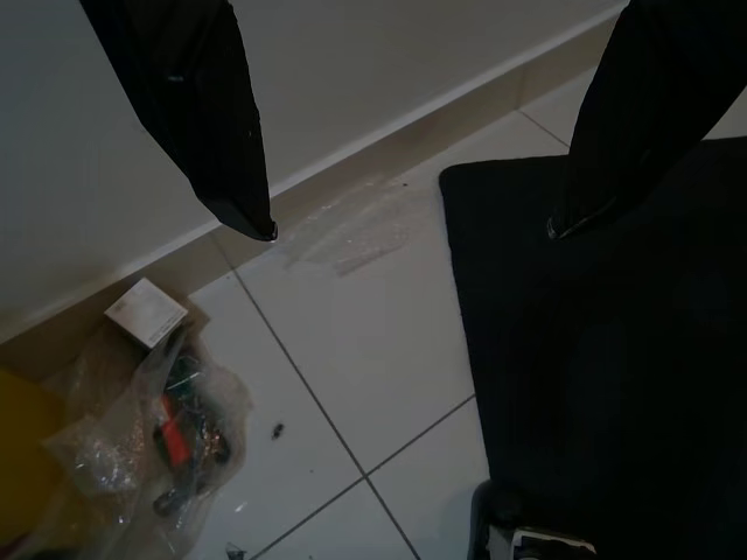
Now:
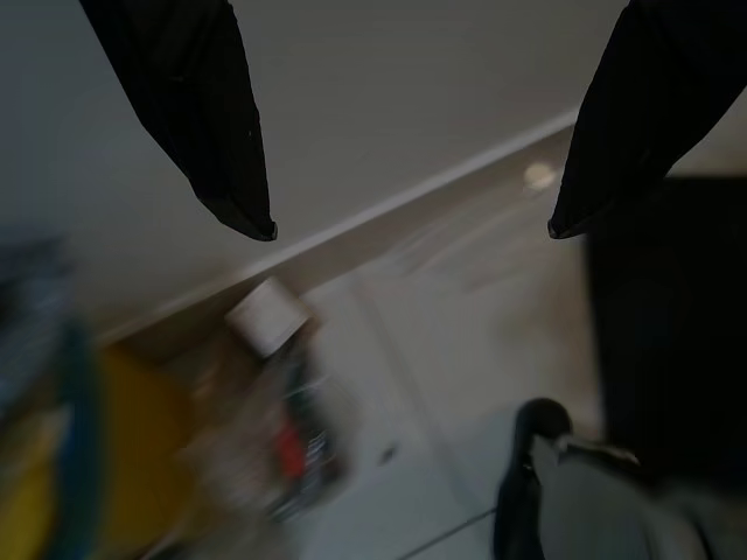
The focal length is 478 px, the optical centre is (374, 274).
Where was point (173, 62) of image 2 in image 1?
on the gripper
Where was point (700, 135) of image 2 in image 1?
on the gripper
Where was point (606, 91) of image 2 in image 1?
on the gripper
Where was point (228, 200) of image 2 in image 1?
on the gripper
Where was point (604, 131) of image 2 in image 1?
on the gripper
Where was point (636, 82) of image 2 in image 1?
on the gripper
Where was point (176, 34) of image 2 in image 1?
on the gripper
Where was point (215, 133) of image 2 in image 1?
on the gripper
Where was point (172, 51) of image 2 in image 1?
on the gripper
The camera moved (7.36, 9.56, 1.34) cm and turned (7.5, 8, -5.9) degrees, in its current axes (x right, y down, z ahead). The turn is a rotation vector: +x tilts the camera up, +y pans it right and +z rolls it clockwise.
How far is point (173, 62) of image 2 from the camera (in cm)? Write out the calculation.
Same point in image 1: it moves with the camera, so can't triangulate
Depth by eye ≈ 6.5 cm
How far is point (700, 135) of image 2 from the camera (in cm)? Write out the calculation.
Same point in image 1: it moves with the camera, so can't triangulate
Depth by eye ≈ 7.4 cm
